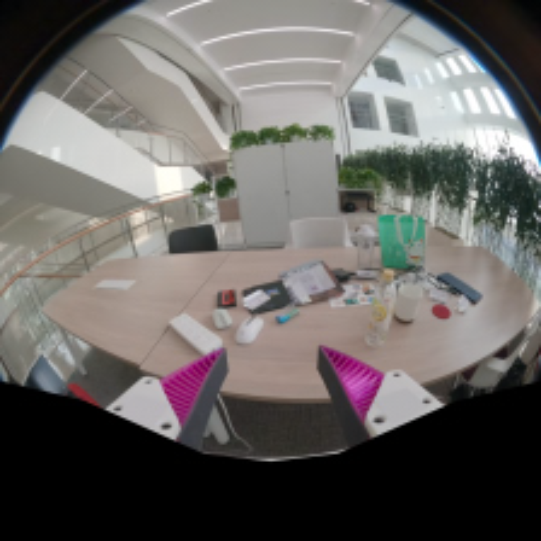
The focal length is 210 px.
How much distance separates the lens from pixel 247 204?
10.759 feet

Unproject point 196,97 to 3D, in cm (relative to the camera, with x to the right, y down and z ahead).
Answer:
(-230.6, -535.2, 458.8)

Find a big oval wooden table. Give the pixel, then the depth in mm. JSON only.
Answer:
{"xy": [146, 295], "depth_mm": 956}

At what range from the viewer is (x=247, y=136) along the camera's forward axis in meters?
2.904

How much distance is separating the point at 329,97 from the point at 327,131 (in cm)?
642.3

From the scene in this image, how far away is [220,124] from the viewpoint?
7.531 meters

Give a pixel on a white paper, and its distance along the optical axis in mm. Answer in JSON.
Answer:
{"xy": [114, 286], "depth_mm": 1108}

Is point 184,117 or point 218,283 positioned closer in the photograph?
point 218,283

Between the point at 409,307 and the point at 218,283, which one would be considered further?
the point at 218,283

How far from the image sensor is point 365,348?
0.524 meters

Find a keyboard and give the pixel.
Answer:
(460, 288)

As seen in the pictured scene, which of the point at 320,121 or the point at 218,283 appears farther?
the point at 320,121

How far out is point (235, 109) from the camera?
7.182 metres

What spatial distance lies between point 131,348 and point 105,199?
3.700 m

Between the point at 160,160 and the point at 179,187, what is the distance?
3.058 feet

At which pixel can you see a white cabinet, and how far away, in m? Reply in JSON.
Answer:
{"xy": [286, 184], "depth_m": 3.106}

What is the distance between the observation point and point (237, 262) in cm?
123.9

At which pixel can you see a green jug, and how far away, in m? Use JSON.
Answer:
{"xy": [399, 240], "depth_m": 0.865}

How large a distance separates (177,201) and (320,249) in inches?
184.48

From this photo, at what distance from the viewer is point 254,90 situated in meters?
6.479

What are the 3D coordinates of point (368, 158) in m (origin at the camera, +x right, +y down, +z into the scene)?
(2.666, -3.034, 4.747)

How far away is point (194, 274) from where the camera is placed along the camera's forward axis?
1.143 meters
